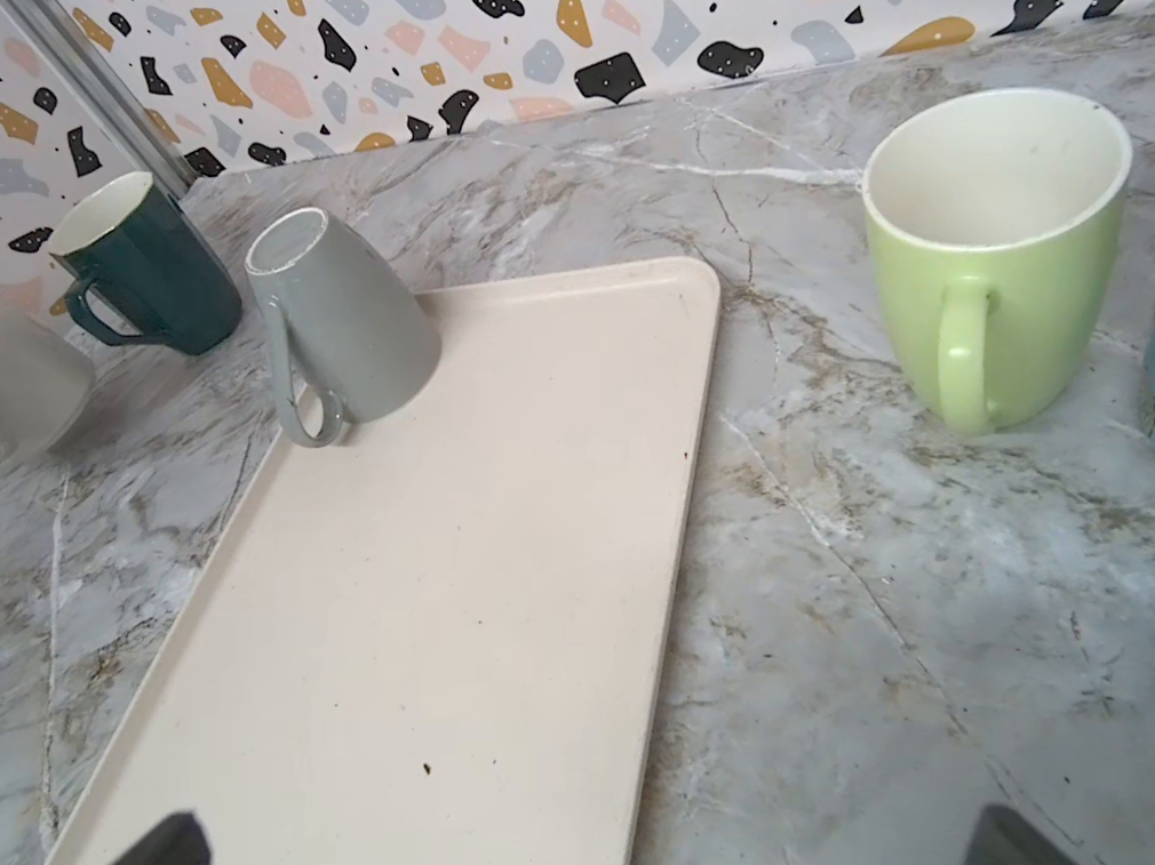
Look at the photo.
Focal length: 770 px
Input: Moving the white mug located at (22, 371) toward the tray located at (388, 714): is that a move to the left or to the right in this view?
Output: right
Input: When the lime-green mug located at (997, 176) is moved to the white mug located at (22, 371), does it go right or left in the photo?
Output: left
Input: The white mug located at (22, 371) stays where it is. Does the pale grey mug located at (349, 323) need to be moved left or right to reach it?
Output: left
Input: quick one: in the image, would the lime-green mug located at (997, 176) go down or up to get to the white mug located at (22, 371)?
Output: down
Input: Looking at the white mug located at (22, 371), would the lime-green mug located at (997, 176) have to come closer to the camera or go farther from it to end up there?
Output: farther
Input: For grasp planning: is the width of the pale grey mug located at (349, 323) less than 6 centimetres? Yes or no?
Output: no
